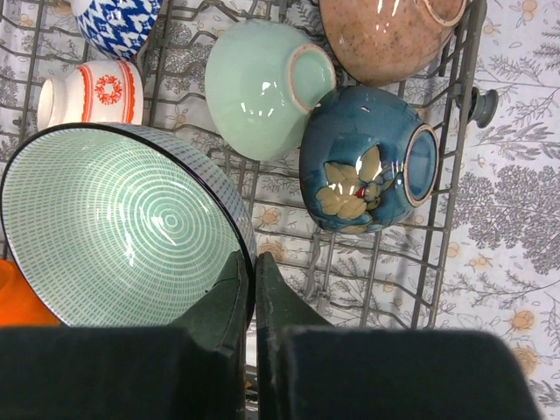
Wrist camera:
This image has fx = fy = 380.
- farther from lens, the point at (76, 218) or the point at (255, 25): the point at (255, 25)
- the point at (213, 20) camera distance: 38.5 cm
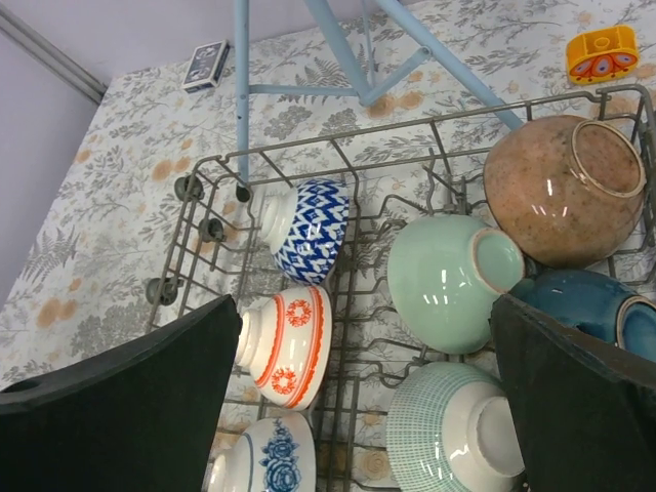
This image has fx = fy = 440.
- farther from lens, the point at (69, 213) or the point at (257, 376): the point at (69, 213)
- the point at (585, 306) camera distance: 25.7 cm
